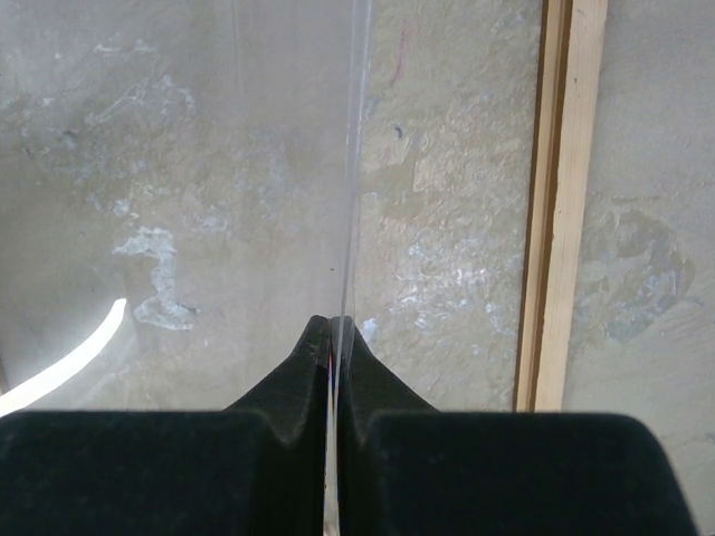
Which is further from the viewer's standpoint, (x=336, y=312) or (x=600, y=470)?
(x=336, y=312)

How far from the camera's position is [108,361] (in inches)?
10.63

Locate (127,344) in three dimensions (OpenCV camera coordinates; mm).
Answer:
(-130, 43, 267)

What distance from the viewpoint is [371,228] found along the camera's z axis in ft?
0.828

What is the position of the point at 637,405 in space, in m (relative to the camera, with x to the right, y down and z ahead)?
(0.167, 0.083, 0.293)

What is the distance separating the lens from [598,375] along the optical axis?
0.285 m

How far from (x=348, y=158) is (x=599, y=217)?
13.4 centimetres

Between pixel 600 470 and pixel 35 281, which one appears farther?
pixel 35 281

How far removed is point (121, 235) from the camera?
0.248 m

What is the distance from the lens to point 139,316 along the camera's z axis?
0.861ft

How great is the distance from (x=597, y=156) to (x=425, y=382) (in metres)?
0.150

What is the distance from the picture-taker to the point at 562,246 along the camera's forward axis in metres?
0.259

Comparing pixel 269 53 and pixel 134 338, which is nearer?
pixel 269 53

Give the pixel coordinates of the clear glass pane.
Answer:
(341, 223)

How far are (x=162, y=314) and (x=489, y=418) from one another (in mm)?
257

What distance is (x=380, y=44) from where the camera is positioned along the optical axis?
8.88 inches

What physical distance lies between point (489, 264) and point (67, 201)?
22.2 centimetres

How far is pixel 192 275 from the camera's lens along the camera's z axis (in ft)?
0.841
